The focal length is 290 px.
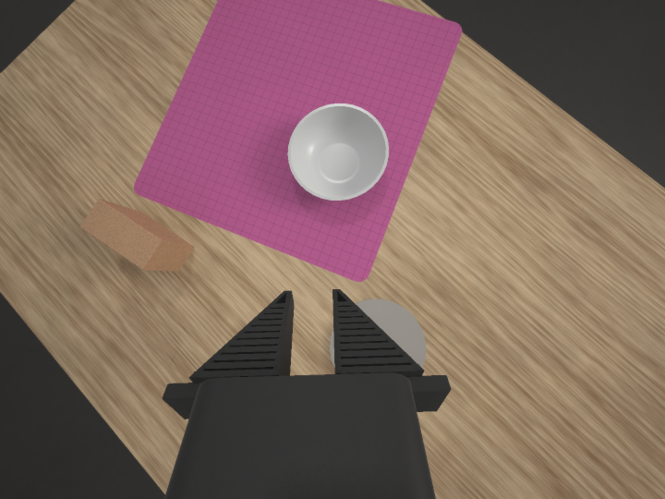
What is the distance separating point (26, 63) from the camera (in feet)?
1.186

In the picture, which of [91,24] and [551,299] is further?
[91,24]

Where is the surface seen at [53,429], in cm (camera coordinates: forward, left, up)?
(120.2, 117.1, -75.3)

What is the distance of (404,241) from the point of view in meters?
0.305

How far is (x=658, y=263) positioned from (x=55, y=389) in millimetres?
1859

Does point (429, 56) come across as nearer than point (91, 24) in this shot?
Yes

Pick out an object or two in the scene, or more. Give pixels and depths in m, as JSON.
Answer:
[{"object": "bowl", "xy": [338, 152], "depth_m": 0.316}, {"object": "box", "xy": [137, 237], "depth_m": 0.267}]

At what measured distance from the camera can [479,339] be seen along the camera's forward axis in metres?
0.289

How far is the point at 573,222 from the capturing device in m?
0.294

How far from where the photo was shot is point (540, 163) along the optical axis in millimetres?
303

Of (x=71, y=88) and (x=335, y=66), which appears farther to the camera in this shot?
(x=71, y=88)

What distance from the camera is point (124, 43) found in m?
0.354

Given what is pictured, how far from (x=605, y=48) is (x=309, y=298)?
1715 mm

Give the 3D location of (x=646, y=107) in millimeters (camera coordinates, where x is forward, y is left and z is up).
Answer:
(1161, -1273, 574)

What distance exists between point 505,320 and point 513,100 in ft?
0.773

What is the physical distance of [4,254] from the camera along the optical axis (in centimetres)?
33.7

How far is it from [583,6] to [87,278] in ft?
6.370

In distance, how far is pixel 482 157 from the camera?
308 mm
